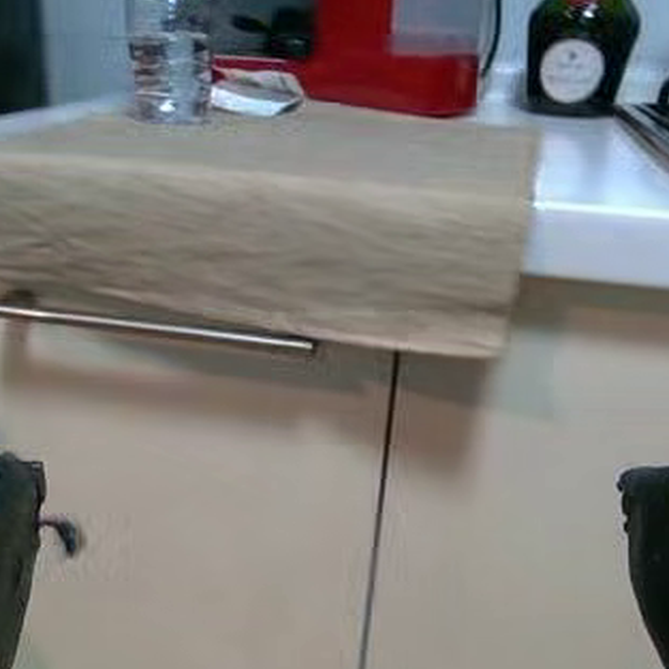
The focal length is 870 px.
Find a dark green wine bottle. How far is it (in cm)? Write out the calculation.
Pixel: (586, 24)
Edges: (539, 6), (633, 6)
Size in pixels = 633 - 539 = 94 px
Real size ≈ 8.2 cm
Distance = focal length × real size / size in pixels = 870 × 8.2 / 94 = 75.9 cm
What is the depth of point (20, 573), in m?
0.10
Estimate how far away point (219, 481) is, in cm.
55.0
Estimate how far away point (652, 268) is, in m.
0.42
